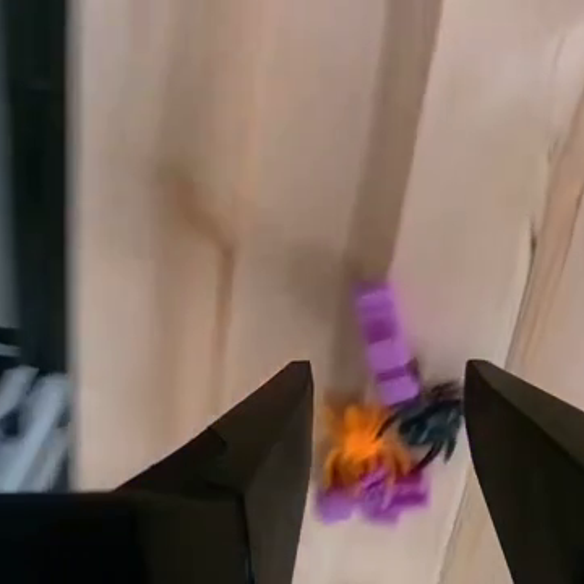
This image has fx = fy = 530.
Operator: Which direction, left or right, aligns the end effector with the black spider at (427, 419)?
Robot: Right.
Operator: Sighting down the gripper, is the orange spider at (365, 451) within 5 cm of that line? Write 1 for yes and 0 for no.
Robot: 1
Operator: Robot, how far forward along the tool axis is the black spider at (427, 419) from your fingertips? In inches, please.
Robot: 1.1 in.
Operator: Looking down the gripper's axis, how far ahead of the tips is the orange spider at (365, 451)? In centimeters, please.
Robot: 2.6 cm.
